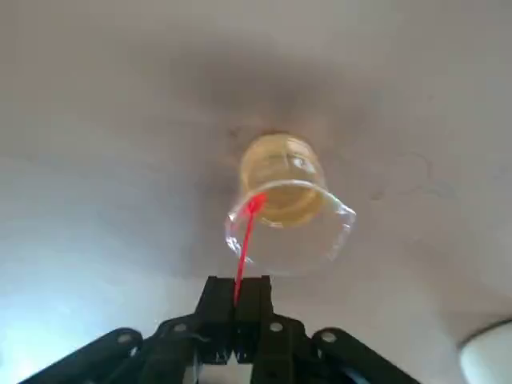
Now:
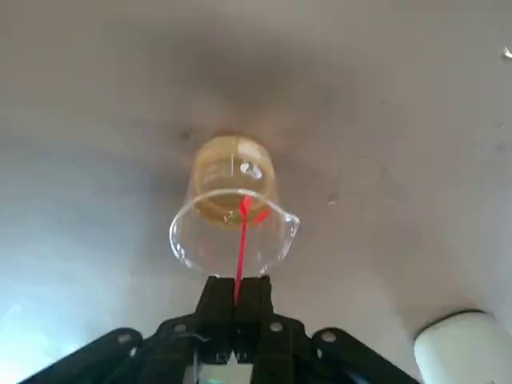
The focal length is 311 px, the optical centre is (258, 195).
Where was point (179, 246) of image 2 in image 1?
[236, 241]
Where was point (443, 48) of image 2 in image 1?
[494, 39]
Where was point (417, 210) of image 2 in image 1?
[465, 207]
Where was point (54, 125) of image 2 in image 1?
[110, 129]
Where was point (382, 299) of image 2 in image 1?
[427, 303]
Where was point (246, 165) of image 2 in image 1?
[297, 159]
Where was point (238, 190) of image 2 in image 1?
[294, 181]
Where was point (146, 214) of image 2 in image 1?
[192, 216]
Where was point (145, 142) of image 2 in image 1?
[194, 143]
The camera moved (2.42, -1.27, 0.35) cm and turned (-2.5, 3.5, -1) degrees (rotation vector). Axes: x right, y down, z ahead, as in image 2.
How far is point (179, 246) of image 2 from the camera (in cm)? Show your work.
Same point in image 1: (236, 241)
Lens distortion: small
Corrected for the turn = (236, 241) rotated by (2.5, -3.5, 1) degrees = (216, 227)
Shift in x = 216 - 179 = 37 px
Pixels from centre = 216 - 258 = -42 px
Depth = (focal length * move right - pixels from centre * move ahead) / shift = (311 * 2.42 - (-42) * 0.35) / 37 = (752.62 - (-14.7)) / 37 = 767.32 / 37 = 20.7 cm
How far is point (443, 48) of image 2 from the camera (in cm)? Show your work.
Same point in image 1: (494, 39)
Lens distortion: small
Corrected for the turn = (494, 39) rotated by (2.5, -3.5, 1) degrees = (473, 33)
Shift in x = 473 - 443 = 30 px
Pixels from centre = 473 - 258 = 215 px
Depth = (focal length * move right - pixels from centre * move ahead) / shift = (311 * 2.42 - 215 * 0.35) / 30 = (752.62 - 75.25) / 30 = 677.37 / 30 = 22.6 cm
